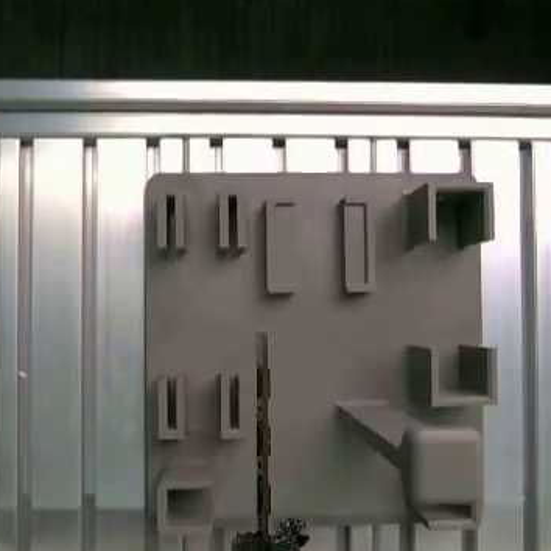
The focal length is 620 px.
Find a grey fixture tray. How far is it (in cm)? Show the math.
Position in the image: (354, 266)
Edge pixels: (321, 175), (321, 523)
Apparent span = 523 - 175 = 348 px
True span ≈ 21.5 cm
Distance = focal length × true span / apparent span = 620 × 21.5 / 348 = 38.3 cm
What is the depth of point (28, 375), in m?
0.380
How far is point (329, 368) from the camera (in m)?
0.379
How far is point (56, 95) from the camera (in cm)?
38.4
